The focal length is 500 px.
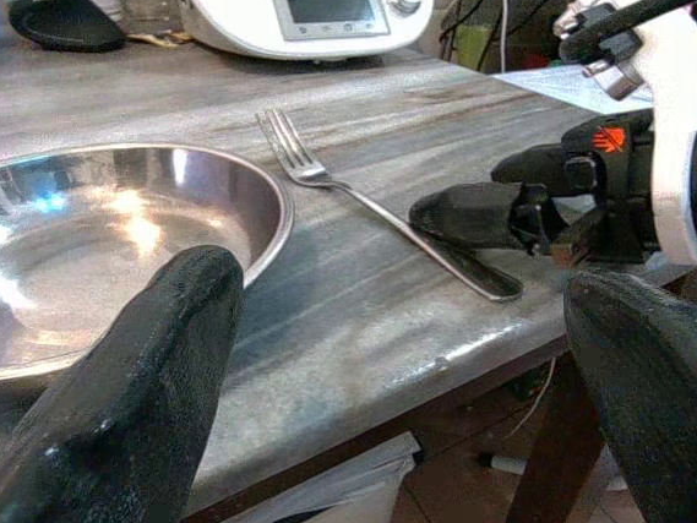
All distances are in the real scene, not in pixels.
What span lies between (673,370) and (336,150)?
28.5cm

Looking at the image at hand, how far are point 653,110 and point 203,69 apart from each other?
0.45 meters

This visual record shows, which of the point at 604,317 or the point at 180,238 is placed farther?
the point at 180,238

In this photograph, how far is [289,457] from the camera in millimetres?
154

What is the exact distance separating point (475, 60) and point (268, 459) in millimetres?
802

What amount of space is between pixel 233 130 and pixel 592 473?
0.44m

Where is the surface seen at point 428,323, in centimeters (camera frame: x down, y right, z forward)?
(2.4, 3.1, 19.3)

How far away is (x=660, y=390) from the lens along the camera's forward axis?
6.9 centimetres

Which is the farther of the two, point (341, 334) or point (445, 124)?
point (445, 124)

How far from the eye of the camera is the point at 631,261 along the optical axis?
0.632 feet

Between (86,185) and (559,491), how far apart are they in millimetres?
510

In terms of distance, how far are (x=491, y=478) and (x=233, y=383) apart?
0.88 meters

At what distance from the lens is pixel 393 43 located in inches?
20.57

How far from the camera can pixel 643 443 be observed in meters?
0.07

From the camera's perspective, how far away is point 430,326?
192 mm

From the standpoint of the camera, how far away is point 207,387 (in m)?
0.08

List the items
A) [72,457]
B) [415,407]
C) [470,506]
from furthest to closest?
[470,506], [415,407], [72,457]

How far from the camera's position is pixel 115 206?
23.8cm

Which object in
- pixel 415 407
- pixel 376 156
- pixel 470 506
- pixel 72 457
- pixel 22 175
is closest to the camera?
pixel 72 457

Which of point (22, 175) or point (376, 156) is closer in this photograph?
point (22, 175)

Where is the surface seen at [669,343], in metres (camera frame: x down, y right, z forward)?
(0.012, 0.045, 0.068)

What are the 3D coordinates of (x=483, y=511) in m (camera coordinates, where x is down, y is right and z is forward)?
(0.438, 0.236, 0.867)

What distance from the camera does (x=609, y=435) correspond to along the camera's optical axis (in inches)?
3.32
